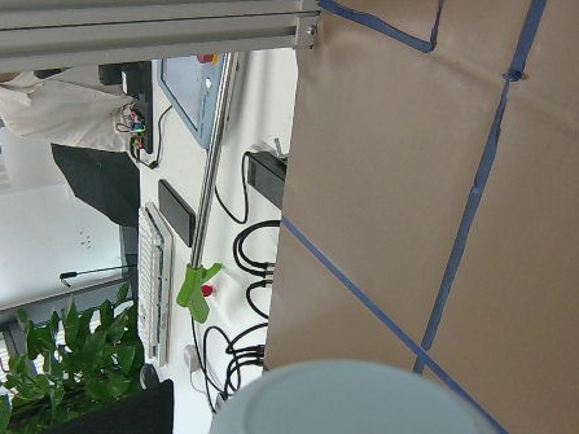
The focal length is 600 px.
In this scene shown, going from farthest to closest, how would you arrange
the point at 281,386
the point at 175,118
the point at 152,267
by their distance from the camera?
the point at 152,267, the point at 175,118, the point at 281,386

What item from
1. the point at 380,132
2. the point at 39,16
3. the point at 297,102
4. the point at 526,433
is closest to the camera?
the point at 39,16

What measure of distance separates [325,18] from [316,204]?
18.1 cm

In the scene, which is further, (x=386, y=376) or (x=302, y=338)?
(x=302, y=338)

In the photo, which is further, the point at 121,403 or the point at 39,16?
the point at 121,403

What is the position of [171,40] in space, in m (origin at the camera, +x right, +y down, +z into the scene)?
(-0.092, -0.138, 0.475)

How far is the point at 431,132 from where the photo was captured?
465mm

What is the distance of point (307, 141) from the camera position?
60.8 cm

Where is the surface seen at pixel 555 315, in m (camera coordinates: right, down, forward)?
(0.177, 0.066, 0.405)

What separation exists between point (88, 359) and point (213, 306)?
195.0 cm

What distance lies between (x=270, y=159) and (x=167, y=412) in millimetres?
482

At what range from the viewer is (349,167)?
562 mm

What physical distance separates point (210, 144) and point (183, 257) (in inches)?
16.99

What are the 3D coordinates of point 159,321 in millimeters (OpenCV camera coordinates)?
(-302, 244, 1389)

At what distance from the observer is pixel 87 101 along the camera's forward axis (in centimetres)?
149.0

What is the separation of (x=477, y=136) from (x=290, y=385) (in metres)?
0.35

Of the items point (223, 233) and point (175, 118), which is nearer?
point (223, 233)

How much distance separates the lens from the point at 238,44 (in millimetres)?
509

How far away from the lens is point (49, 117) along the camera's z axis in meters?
1.48

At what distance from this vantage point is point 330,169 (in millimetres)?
587

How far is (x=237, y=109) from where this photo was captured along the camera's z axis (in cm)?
87.6

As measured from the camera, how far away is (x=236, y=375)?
1.01 metres

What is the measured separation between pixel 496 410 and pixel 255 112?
1.688ft
